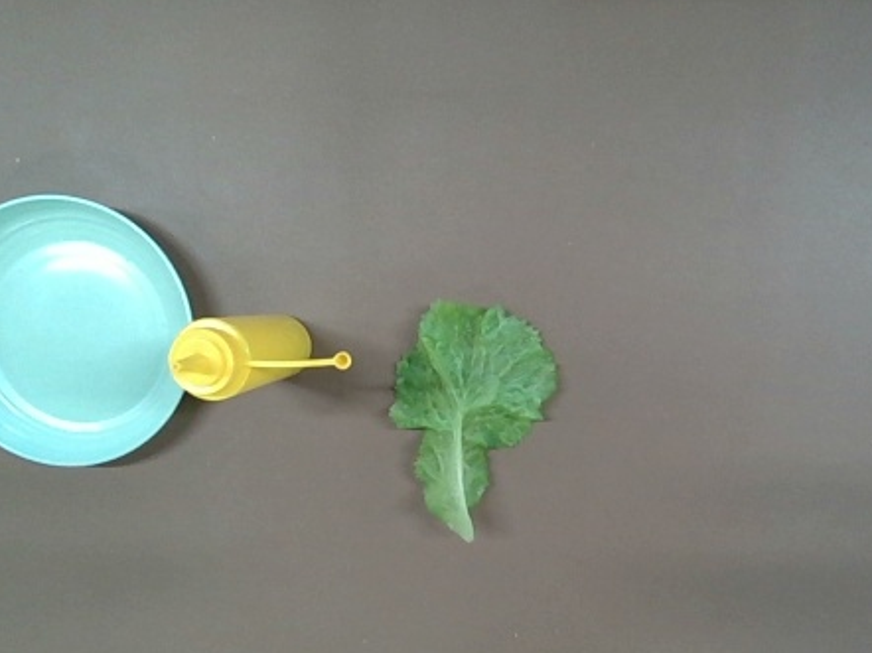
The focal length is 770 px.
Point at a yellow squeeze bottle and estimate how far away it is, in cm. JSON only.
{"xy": [237, 356], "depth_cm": 43.5}
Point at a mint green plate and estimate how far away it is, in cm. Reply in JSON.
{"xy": [58, 326], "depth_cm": 57.5}
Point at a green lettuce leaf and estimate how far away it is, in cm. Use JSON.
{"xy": [474, 385], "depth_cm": 56.4}
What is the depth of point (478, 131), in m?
0.552
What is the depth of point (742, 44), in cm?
53.9
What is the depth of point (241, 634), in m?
0.614
